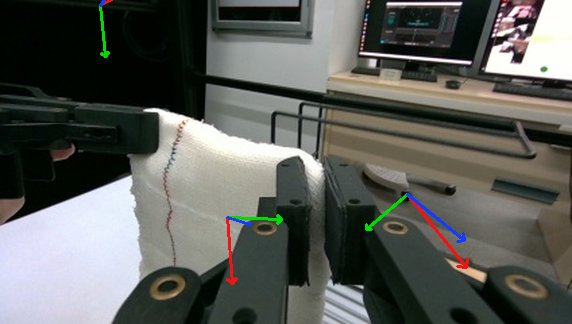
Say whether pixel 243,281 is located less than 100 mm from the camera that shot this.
Yes
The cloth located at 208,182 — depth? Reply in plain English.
Estimated at 144 mm.
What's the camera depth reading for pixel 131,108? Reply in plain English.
167 mm from the camera.
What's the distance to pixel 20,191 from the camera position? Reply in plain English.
Approximately 156 mm.
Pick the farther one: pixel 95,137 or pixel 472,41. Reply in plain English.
My answer is pixel 472,41.
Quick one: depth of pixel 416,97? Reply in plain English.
I'd say 1281 mm.
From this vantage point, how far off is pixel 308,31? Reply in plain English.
Roughly 1428 mm.
